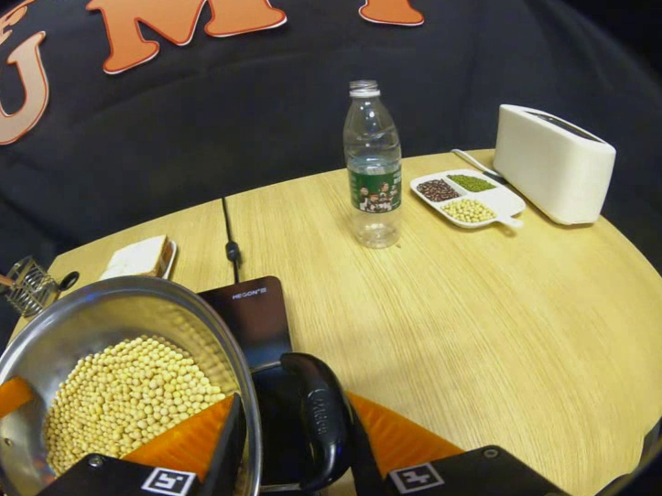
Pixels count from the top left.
Quick one: depth of the pot at pixel (101, 320)?

17.6 cm.

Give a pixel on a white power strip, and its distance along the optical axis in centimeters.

I can't find the white power strip in this picture.

Which one is farther, camera-wise: point (504, 268) or point (431, 211)?

Point (431, 211).

